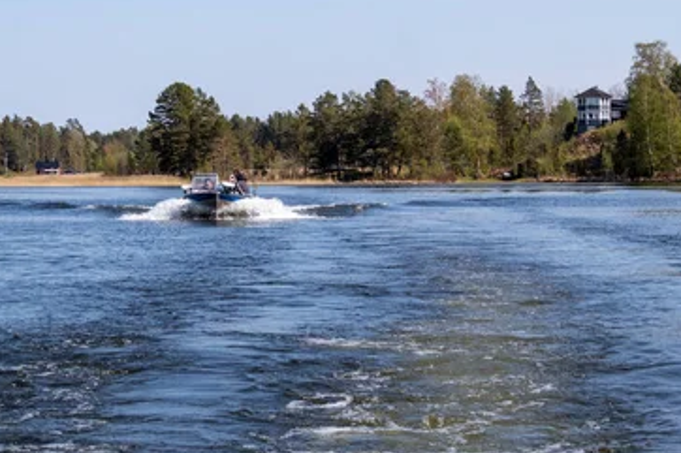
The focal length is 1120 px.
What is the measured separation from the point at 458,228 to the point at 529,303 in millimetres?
30804

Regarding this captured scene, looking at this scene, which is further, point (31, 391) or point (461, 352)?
point (461, 352)

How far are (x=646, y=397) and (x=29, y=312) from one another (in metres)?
14.6

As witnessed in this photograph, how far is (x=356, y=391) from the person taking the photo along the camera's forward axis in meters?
16.1

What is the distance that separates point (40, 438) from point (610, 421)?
7.07 meters

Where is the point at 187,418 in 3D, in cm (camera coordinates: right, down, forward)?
(-200, 250, 1459)

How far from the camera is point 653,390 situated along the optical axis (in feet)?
53.5

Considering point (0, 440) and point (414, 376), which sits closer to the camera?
point (0, 440)

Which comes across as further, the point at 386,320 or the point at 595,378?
the point at 386,320

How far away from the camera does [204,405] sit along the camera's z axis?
50.2 feet

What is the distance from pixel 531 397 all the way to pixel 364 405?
2.42 meters

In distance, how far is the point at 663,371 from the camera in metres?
17.7

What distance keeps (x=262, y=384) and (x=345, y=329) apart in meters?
5.67

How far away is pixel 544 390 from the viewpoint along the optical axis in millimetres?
16377

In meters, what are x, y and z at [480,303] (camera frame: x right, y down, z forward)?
(3.28, 1.80, 26.62)

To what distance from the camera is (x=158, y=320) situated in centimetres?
2406

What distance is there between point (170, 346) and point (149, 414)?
18.3ft

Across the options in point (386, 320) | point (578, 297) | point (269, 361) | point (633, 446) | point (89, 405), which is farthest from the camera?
point (578, 297)

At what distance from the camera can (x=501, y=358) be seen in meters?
19.1

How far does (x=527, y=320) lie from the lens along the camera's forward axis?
23.8m

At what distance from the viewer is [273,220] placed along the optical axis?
229 ft

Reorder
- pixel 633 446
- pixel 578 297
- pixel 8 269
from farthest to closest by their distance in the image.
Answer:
pixel 8 269
pixel 578 297
pixel 633 446

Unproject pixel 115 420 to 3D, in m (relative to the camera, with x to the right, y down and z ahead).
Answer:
(-2.92, 2.52, 14.54)
